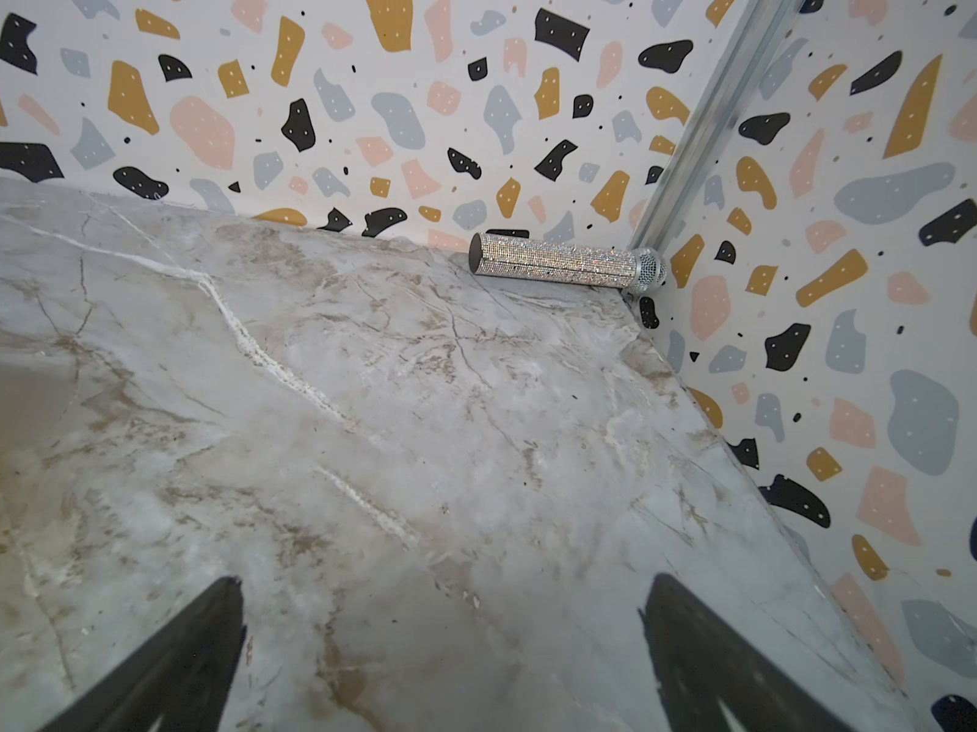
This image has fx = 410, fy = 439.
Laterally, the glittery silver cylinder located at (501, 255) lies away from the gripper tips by 0.059 m right.
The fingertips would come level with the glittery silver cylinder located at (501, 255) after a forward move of 0.345 m.
